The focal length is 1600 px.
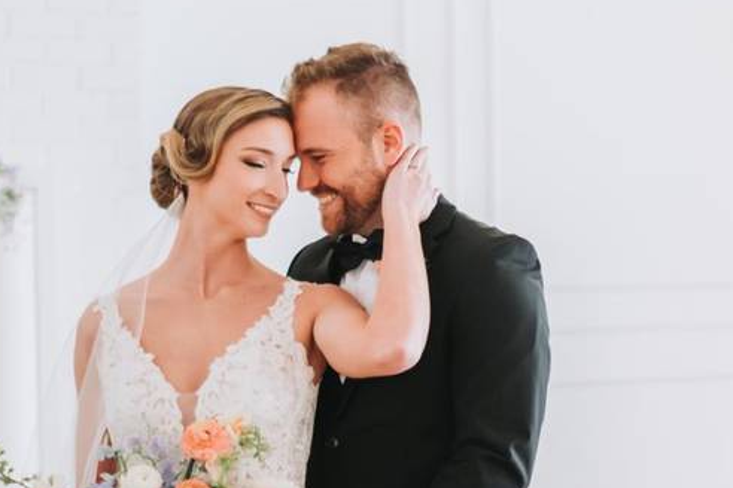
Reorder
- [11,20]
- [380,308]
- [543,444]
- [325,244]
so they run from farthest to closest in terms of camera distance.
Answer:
[543,444]
[11,20]
[325,244]
[380,308]

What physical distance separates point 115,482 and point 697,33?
4.25 m

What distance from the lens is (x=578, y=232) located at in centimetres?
579

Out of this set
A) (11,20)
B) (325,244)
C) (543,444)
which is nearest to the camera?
(325,244)

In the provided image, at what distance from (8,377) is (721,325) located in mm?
2794

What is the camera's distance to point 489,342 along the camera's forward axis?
2.56 metres

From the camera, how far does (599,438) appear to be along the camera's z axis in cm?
579

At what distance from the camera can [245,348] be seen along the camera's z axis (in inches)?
98.5

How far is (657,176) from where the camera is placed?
598 cm

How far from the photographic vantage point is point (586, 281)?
5.80 m

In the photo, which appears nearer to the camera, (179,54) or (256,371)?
(256,371)

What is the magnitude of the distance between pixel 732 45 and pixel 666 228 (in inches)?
30.2

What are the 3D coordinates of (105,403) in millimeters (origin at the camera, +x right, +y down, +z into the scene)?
(-415, 254, 2516)

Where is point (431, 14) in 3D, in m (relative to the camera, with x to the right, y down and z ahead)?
(0.22, -0.80, 5.57)

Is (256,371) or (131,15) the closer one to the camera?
(256,371)

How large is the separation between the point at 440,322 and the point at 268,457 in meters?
0.36

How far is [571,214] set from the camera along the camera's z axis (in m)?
5.79

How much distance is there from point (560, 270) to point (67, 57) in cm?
195

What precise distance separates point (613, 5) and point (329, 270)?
11.0 feet

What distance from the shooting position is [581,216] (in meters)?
5.80

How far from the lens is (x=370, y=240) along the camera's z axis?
2697mm

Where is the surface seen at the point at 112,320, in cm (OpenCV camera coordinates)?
(-41, 12, 254)

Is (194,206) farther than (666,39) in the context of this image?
No
